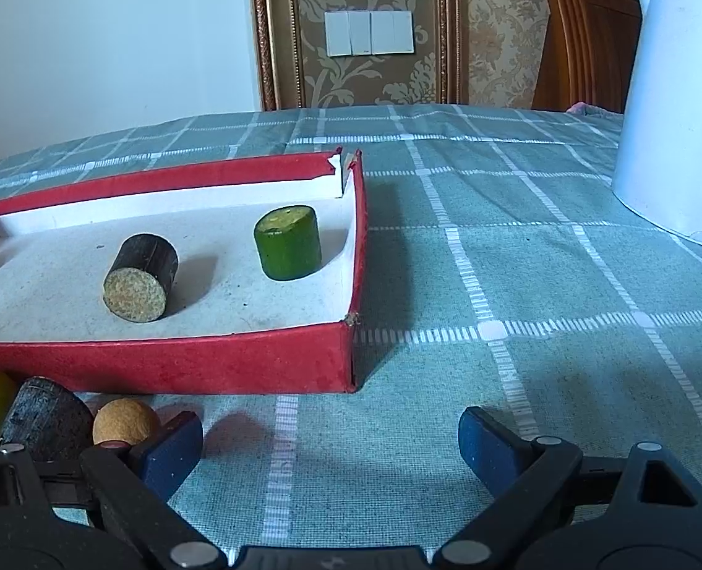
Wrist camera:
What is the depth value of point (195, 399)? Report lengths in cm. about 18 cm
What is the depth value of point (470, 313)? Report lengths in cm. about 22 cm
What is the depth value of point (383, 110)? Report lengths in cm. about 57 cm
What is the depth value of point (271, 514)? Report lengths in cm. about 13 cm
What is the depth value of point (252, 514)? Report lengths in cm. about 13 cm
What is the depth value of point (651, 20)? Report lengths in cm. about 26 cm
